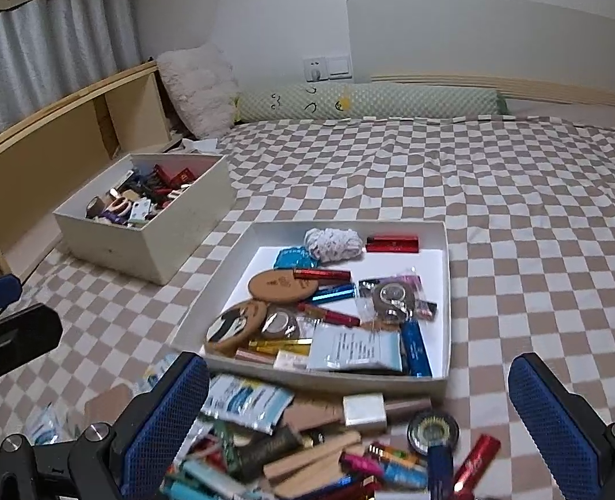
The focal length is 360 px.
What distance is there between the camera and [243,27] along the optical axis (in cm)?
112.1

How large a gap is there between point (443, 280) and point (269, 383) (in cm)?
25.9

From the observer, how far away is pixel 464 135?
34.12 inches

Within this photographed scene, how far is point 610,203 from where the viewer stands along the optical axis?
0.51 m

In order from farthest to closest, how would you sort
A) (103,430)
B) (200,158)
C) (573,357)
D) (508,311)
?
(200,158)
(508,311)
(573,357)
(103,430)

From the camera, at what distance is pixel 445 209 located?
58.6 cm

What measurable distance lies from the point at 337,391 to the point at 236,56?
4.166 ft

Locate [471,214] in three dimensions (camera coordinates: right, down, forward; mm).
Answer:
(281, -63, 566)

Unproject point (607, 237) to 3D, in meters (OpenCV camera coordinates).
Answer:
(0.500, -0.024, 0.441)

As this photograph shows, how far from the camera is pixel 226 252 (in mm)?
621

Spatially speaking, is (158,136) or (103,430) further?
(158,136)

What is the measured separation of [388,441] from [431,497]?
82 mm

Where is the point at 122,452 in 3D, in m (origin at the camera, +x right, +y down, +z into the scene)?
(-0.046, 0.047, 0.066)

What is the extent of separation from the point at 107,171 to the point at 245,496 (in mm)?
739

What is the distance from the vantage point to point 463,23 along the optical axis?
912mm

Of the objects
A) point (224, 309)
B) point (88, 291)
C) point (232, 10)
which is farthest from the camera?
point (232, 10)

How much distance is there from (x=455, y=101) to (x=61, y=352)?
117.3cm

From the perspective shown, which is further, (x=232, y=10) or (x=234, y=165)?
(x=232, y=10)

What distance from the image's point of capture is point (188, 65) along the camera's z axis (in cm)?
97.9

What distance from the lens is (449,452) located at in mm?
250

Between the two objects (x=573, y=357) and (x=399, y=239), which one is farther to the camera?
(x=399, y=239)

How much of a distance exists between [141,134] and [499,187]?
1103 mm

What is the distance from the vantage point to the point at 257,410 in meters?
0.32
